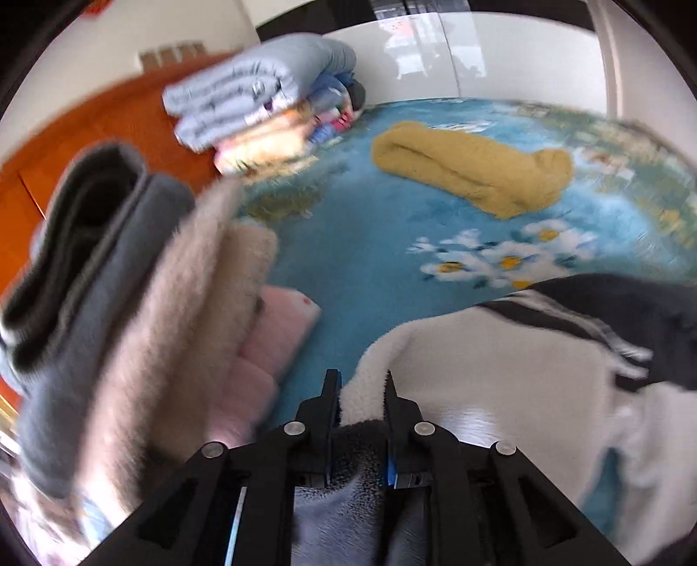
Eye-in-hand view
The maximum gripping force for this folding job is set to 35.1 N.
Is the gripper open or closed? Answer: Mostly closed, gripping fabric
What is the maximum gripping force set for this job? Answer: The maximum gripping force is set to 35.1 N.
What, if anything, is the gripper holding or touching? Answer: The gripper is holding a piece of soft fabric with light and dark grey areas.
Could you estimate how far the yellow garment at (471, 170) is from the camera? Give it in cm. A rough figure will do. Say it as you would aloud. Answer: Twenty-nine centimetres
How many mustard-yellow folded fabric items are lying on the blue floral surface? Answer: There is one mustard-yellow folded fabric item.
